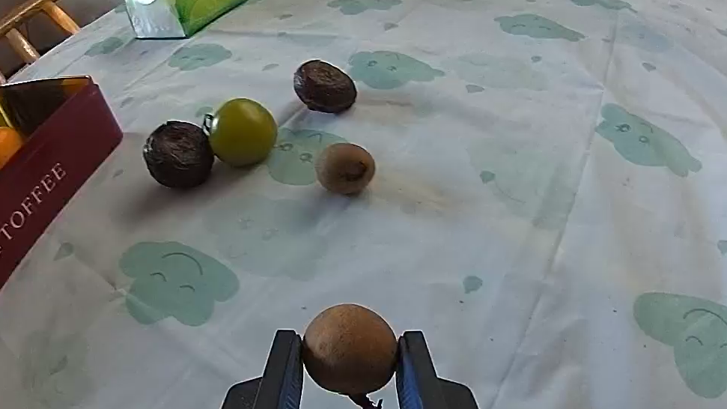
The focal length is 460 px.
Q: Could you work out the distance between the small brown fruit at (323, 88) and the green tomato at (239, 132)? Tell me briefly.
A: approx 2.2 in
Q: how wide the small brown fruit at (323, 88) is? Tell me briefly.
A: Around 1.5 in, I'd say.
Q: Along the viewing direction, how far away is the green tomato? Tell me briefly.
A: It's about 9.0 in away.
